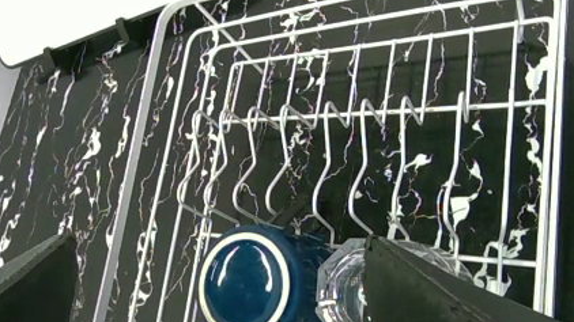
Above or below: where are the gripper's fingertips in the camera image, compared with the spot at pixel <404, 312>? Above.
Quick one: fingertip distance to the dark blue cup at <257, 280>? Approx. 20.2cm.
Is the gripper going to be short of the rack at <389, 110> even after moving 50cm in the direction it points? No.
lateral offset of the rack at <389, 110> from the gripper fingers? 13.9cm to the right.
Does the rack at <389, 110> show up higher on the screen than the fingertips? Yes.
